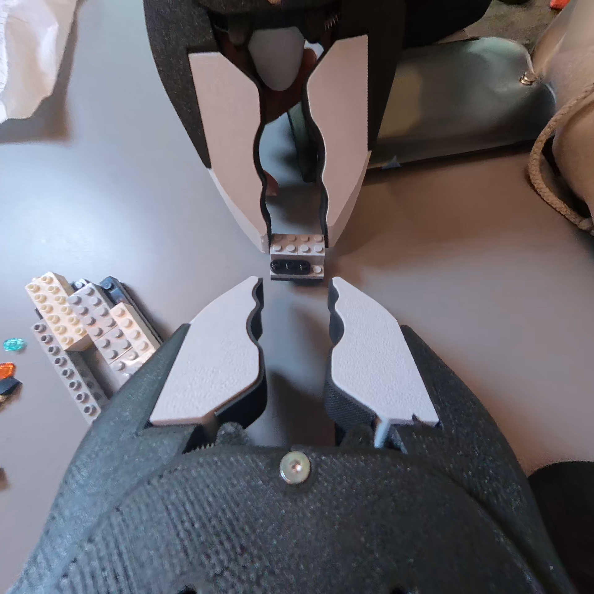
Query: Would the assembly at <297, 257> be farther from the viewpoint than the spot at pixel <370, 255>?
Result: Nope
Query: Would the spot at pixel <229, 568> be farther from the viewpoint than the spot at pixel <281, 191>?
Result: Nope
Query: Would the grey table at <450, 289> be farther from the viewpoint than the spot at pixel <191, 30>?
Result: Yep
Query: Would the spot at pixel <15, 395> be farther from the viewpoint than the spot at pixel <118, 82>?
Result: Nope
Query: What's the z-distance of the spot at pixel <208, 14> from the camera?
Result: Approximately 93 mm
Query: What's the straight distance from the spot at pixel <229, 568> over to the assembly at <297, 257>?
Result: Approximately 128 mm
